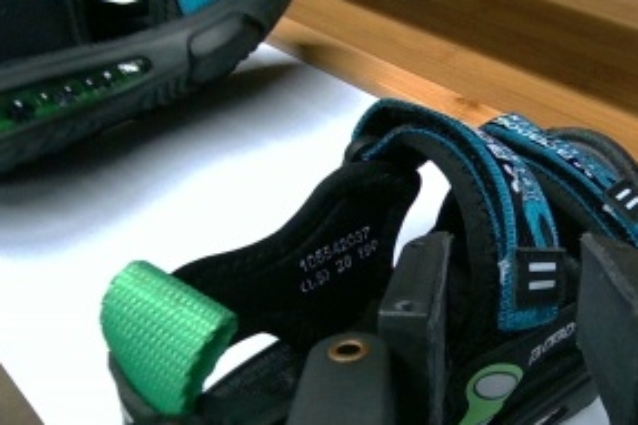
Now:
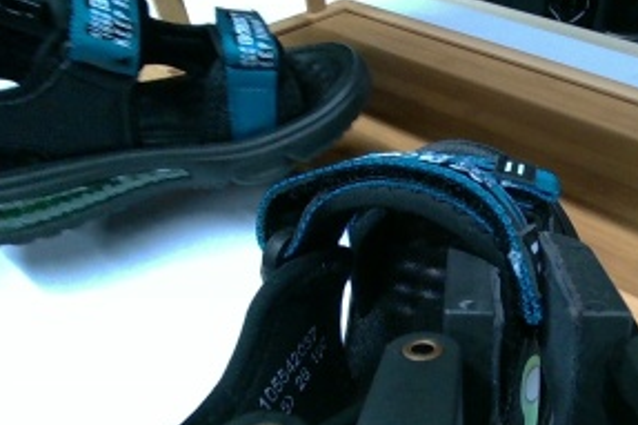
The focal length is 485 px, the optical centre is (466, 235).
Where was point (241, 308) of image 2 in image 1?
[247, 175]
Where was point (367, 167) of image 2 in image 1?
moved
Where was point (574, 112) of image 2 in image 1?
[587, 8]
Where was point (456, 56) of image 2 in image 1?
out of view
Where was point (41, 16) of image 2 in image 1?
out of view
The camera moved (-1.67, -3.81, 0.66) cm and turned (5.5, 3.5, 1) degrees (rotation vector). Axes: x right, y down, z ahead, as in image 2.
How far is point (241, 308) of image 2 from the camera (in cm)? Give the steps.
In image 1: (247, 175)
Lens distortion: small
Without the rotation = (247, 175) rotated by (-5.5, -3.5, -1) degrees = (211, 225)
Disparity in y = 225 - 308 = -83 px
Pixels from centre = 225 - 235 = -10 px
Depth = (focal length × move down - pixels from centre × move ahead) / disparity = (485 × (-3.81) - (-10) × 0.66) / (-83) = (-1847.85 - (-6.6)) / (-83) = -1841.25 / (-83) = 22.2 cm
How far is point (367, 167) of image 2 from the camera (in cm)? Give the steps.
In image 1: it moved, so can't triangulate
Estimated depth ≈ 9.0 cm
